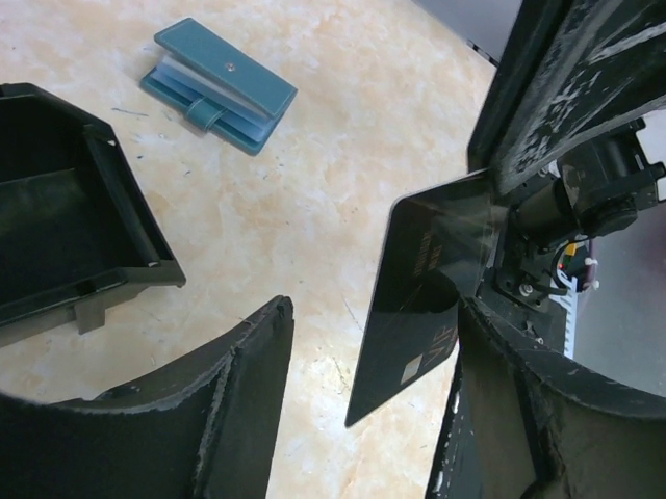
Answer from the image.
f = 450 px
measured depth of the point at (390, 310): 0.12 m.
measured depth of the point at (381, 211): 0.42 m.
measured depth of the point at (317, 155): 0.41 m.
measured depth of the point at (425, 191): 0.10 m.
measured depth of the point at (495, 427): 0.10 m.
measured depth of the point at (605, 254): 0.54 m.
